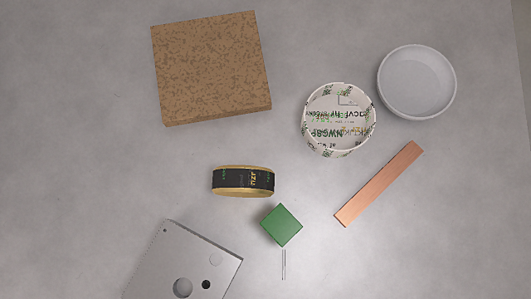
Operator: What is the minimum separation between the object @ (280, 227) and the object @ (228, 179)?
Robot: 1.6 centimetres
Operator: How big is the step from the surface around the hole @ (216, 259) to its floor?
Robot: 0.4 centimetres
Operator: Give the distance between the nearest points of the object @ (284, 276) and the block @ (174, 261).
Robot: 5.5 centimetres
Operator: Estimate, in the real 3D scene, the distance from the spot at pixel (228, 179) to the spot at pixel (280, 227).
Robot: 8.8 centimetres
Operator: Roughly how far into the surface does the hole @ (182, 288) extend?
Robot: 2.4 centimetres
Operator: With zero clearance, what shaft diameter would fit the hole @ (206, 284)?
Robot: 1.2 centimetres
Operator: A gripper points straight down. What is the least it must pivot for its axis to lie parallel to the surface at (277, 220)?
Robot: 90 degrees
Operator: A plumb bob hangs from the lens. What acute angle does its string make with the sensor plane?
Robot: 78 degrees
